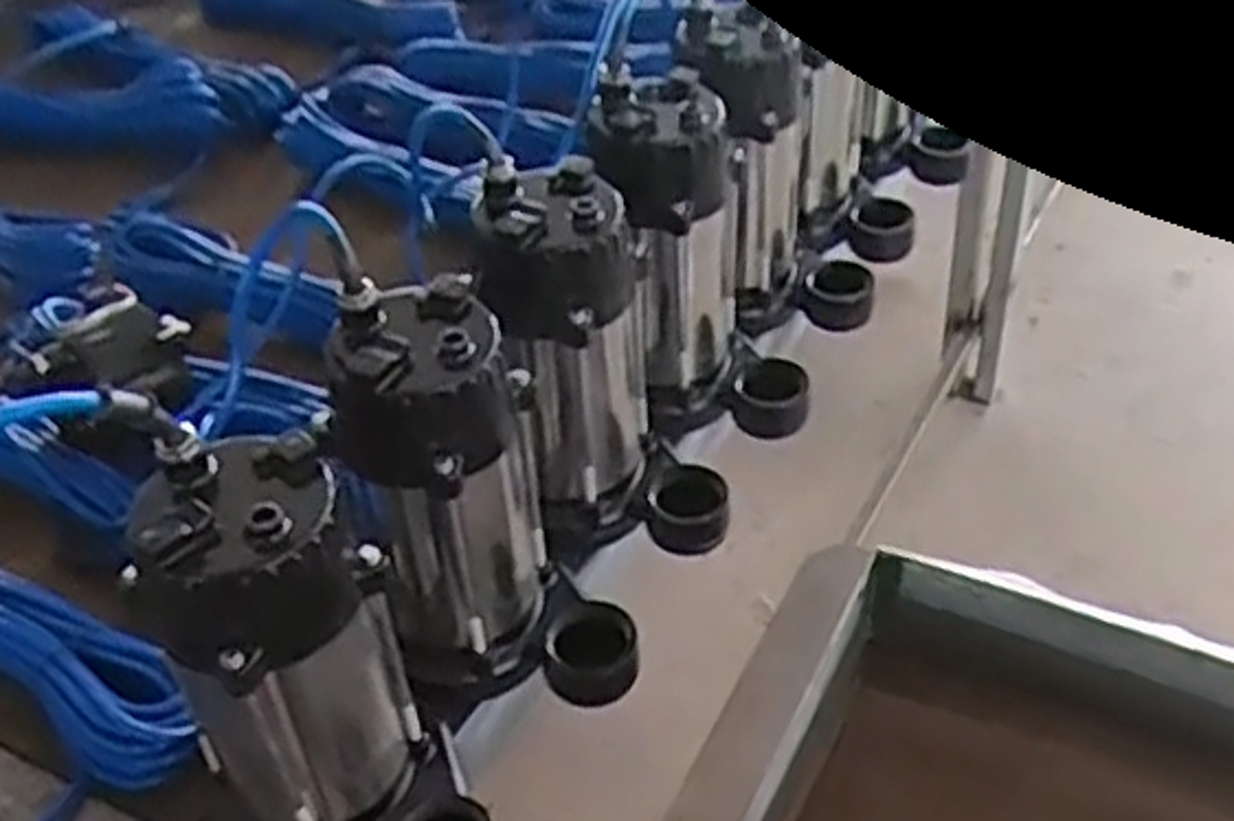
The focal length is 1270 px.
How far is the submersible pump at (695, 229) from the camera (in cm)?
86.8
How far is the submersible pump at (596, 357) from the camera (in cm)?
77.9
